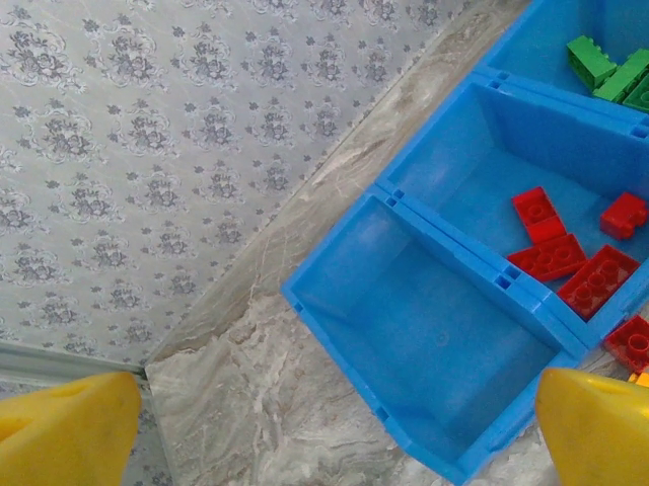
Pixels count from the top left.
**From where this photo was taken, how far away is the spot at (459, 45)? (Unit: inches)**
23.1 inches

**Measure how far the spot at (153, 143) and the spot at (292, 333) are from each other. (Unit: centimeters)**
30.6 centimeters

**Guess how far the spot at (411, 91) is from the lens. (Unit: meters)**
0.602 meters

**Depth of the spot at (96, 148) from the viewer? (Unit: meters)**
0.474 meters

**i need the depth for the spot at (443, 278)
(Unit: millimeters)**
449 millimeters

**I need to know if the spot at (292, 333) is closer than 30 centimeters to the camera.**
no

